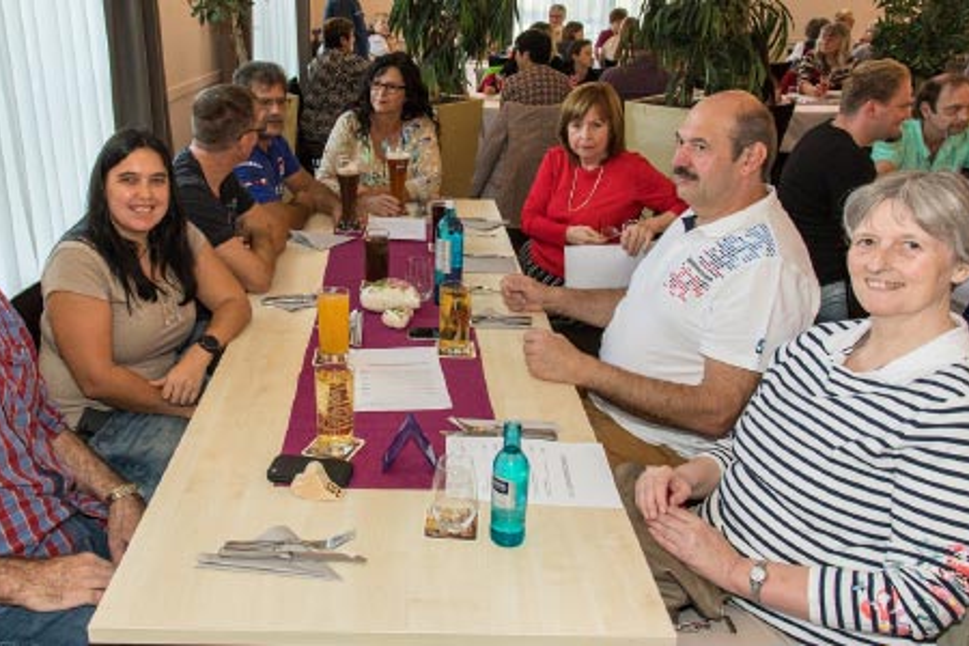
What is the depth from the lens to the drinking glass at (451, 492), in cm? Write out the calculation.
Opposite edges: (461, 459), (449, 538)
Real size across the view: about 13.1 cm
Size in the image = sqrt((461 - 449)^2 + (538 - 459)^2) = 80 px
Focal length: about 870 px
Depth = focal length * real size / size in the image = 870 * 13.1 / 80 = 142.5 cm
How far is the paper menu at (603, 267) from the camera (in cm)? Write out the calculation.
Opposite edges: (564, 258), (641, 258)
Real size across the view: about 25.6 cm
Size in the image = 641 - 564 = 77 px
Depth = focal length * real size / size in the image = 870 * 25.6 / 77 = 289.2 cm
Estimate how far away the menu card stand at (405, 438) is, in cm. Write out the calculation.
Opposite edges: (413, 414), (383, 472)
Real size across the view: about 11.8 cm
Size in the image = sqrt((413 - 383)^2 + (472 - 414)^2) = 65 px
Depth = focal length * real size / size in the image = 870 * 11.8 / 65 = 157.9 cm
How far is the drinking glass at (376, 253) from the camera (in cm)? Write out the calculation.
Opposite edges: (375, 230), (375, 282)
Real size across the view: about 15.0 cm
Size in the image = 282 - 230 = 52 px
Depth = focal length * real size / size in the image = 870 * 15.0 / 52 = 251.0 cm
